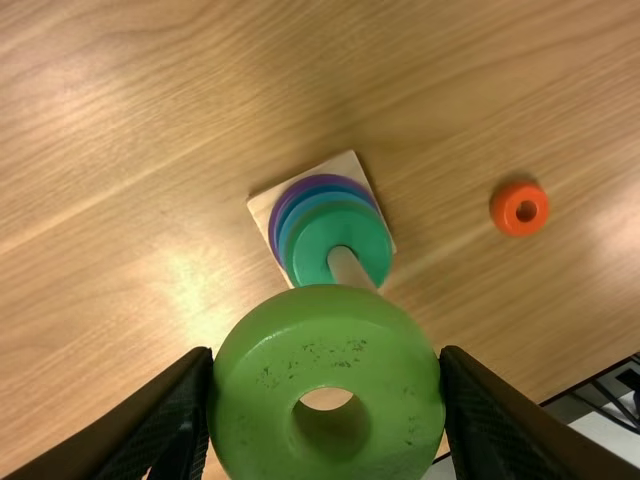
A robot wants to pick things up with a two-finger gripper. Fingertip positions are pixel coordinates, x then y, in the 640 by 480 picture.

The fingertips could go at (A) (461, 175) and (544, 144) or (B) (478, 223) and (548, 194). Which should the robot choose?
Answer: B

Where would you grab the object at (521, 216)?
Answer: [[500, 245], [526, 169]]

